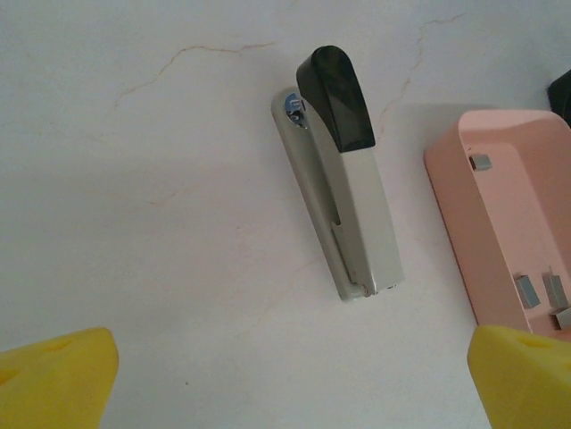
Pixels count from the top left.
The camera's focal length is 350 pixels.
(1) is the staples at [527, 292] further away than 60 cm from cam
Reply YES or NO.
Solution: NO
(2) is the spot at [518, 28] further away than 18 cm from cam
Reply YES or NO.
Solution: YES
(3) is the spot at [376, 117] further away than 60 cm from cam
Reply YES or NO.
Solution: NO
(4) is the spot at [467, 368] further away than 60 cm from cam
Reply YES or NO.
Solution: NO
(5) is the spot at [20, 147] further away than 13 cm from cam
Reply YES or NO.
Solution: YES
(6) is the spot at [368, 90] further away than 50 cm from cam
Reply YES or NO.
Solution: NO
